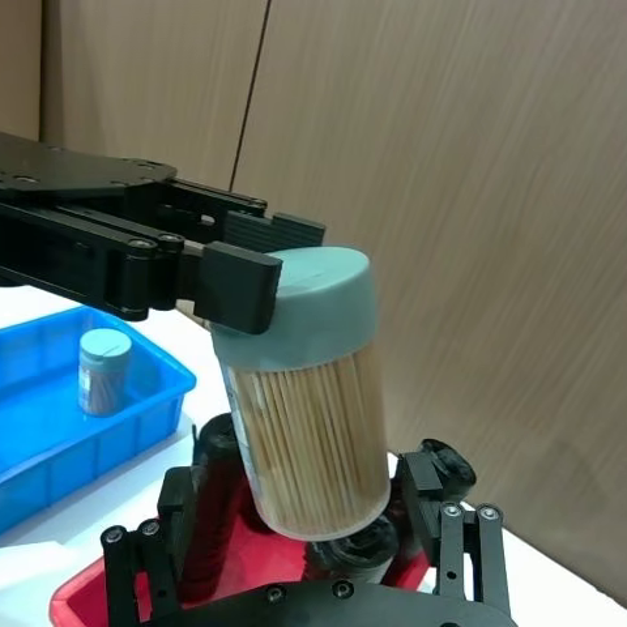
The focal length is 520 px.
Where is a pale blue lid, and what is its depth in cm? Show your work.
Position in the image: (103, 346)
Edges: (81, 346), (128, 353)
Span in pixels = √((128 − 81)² + (353 − 346)²) = 48 px
Actual span ≈ 4.6 cm
Distance = focal length × actual span ÷ span in pixels = 520 × 4.6 ÷ 48 = 49.8 cm
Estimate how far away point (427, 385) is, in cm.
57.2
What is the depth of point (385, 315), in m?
0.579
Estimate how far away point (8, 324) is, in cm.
64.2
